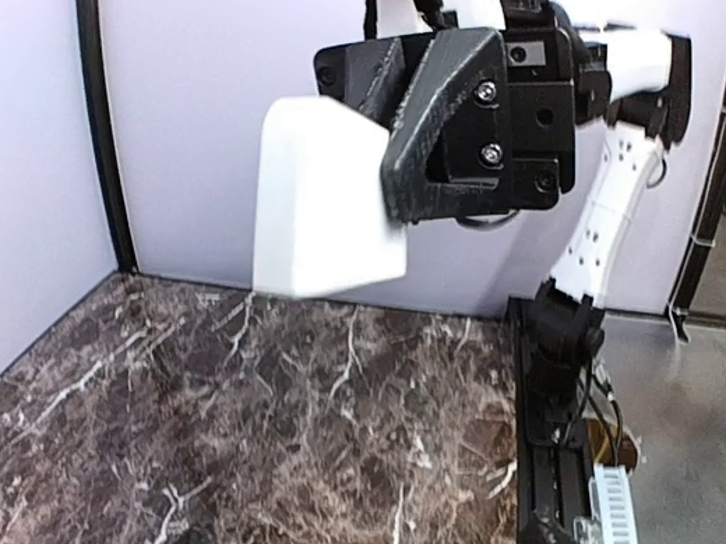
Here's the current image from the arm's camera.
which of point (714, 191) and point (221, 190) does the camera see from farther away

Point (221, 190).

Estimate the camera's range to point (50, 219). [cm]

68.5 cm.

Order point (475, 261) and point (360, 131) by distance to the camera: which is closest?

Point (360, 131).

